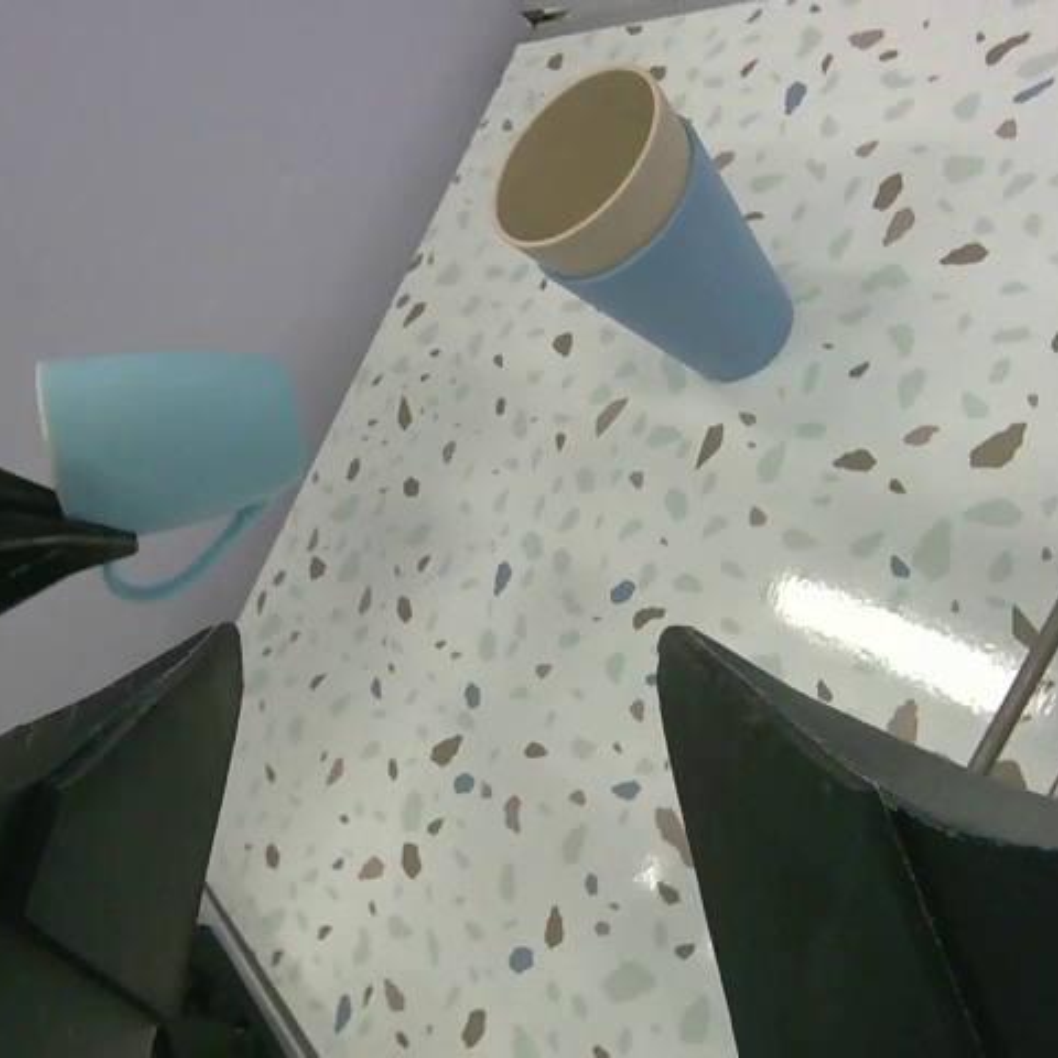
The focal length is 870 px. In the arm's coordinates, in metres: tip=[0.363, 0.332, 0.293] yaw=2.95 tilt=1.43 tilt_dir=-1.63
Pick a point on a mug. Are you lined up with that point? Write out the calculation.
Mug: pixel (583, 159)
Where the gripper would land, going straight down: (955, 848)
Error right in the picture ≈ -0.044 m
Error up in the picture ≈ 0.294 m
Picture right, in the arm's axes = (cos(yaw), sin(yaw)) = (cos(2.95), sin(2.95)) = (-0.982, 0.190)
Picture up, in the arm's axes = (-sin(yaw), cos(yaw)) = (-0.190, -0.982)
Move = error right * picture right + error up * picture up = -0.044 * (-0.982, 0.190) + 0.294 * (-0.190, -0.982) = (-0.013, -0.297) m
New position = tip + move = (0.363, 0.332) + (-0.013, -0.297) = (0.350, 0.035) m
Distance to move = sqrt((-0.013)^2 + (-0.297)^2) = 0.297 m
Lined up (within 0.02 m)? 0.297 >= 0.02, so no
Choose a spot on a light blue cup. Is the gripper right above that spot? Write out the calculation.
Light blue cup: pixel (166, 441)
Where the gripper would land, going straight down: (955, 848)
Error right in the picture ≈ -0.194 m
Error up in the picture ≈ 0.153 m
Picture right, in the arm's axes = (cos(yaw), sin(yaw)) = (cos(2.95), sin(2.95)) = (-0.982, 0.190)
Picture up, in the arm's axes = (-sin(yaw), cos(yaw)) = (-0.190, -0.982)
Move = error right * picture right + error up * picture up = -0.194 * (-0.982, 0.190) + 0.153 * (-0.190, -0.982) = (0.161, -0.187) m
New position = tip + move = (0.363, 0.332) + (0.161, -0.187) = (0.524, 0.145) m
Distance to move = sqrt(0.161^2 + (-0.187)^2) = 0.247 m
Lined up (within 0.02 m)? 0.247 >= 0.02, so no
